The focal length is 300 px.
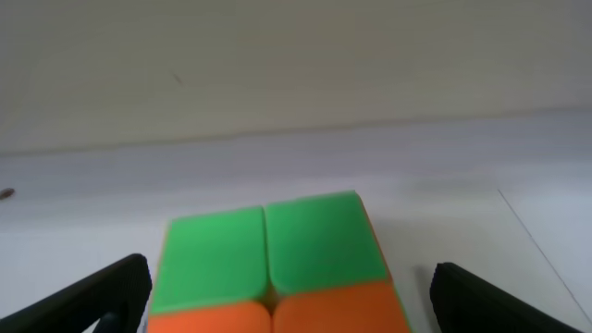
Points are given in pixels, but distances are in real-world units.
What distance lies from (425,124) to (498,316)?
5.40 inches

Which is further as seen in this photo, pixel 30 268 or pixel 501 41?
pixel 501 41

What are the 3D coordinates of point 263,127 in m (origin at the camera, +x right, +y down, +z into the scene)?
(-0.019, -0.026, 0.189)

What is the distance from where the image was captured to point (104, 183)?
0.555 ft

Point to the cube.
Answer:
[273,245]

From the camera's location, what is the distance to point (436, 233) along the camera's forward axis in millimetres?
130

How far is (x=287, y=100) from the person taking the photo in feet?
0.577

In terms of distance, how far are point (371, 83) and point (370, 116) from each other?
0.074ft

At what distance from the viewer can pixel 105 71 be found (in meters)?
0.159

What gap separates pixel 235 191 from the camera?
15.7 centimetres

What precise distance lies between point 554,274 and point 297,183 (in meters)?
0.111

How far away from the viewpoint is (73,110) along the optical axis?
0.175 metres

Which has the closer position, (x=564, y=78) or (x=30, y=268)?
(x=30, y=268)

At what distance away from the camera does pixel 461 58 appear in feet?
0.527

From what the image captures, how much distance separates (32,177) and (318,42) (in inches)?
7.19

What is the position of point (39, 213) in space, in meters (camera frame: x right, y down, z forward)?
(-0.132, 0.023, 0.156)

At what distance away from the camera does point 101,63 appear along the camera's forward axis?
0.156 meters

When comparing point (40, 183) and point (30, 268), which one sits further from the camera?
point (40, 183)
